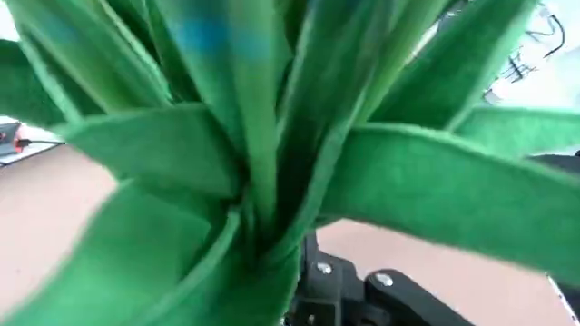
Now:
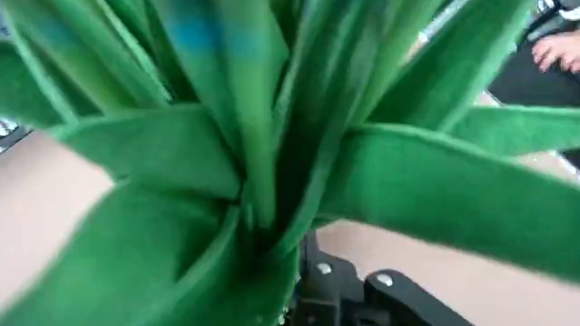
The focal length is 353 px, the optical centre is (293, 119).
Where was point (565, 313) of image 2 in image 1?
out of view
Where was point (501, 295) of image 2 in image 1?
out of view
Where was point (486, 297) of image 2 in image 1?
out of view
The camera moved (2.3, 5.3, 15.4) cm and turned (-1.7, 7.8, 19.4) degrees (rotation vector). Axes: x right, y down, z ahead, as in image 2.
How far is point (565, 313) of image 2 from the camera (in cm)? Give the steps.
In image 1: out of view, so can't triangulate
Depth by eye ~ 51.6 cm
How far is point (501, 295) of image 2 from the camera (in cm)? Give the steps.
In image 1: out of view, so can't triangulate
Depth by eye ~ 51.4 cm
